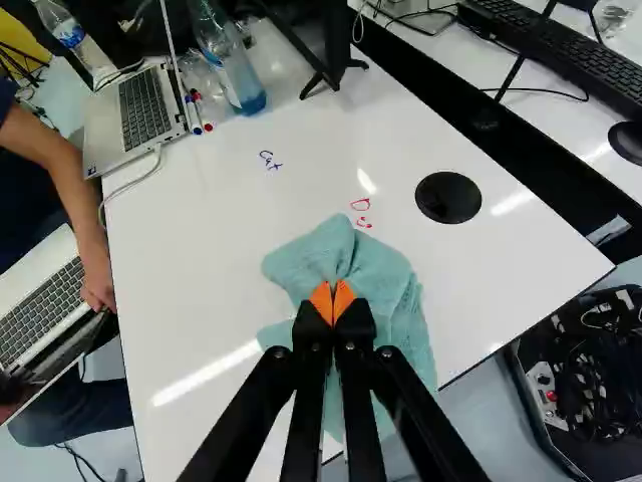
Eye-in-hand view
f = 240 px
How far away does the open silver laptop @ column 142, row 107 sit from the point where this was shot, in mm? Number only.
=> 518
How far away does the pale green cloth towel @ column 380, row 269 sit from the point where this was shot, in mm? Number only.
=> 213
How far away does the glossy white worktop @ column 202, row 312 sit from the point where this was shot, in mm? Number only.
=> 321
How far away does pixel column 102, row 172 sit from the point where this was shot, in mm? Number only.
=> 455
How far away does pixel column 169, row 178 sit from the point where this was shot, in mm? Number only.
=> 436
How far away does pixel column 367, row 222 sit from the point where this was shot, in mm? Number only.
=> 343
